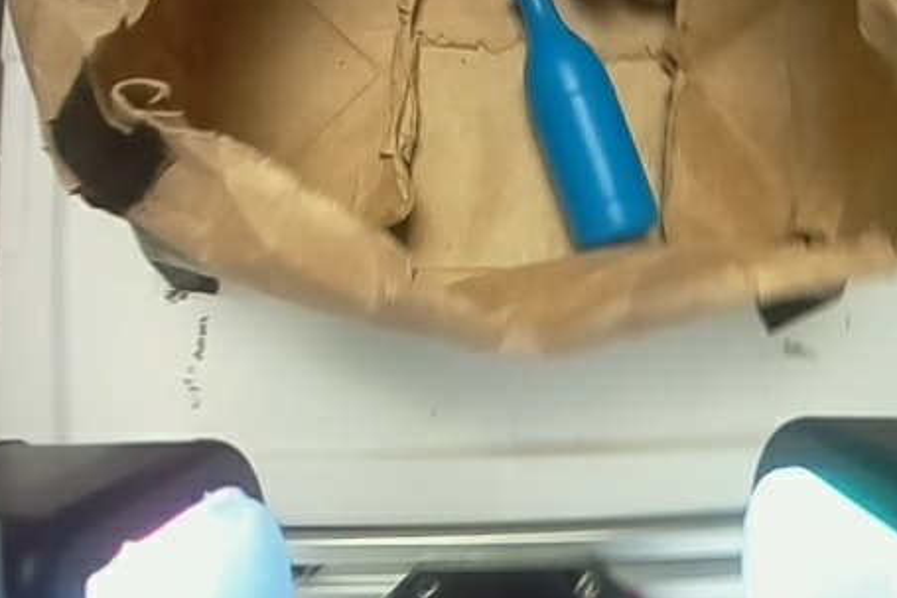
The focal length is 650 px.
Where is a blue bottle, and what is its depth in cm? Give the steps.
Position in the image: (584, 135)
Opposite edges: (532, 121), (615, 91)
Apparent size = sqrt((615 - 532)^2 + (121 - 91)^2) = 88 px
Physical size: about 3.3 cm
Depth = focal length * physical size / apparent size = 650 * 3.3 / 88 = 24.4 cm
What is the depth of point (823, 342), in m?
0.261
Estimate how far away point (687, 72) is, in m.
0.262
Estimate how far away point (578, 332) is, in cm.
12.5
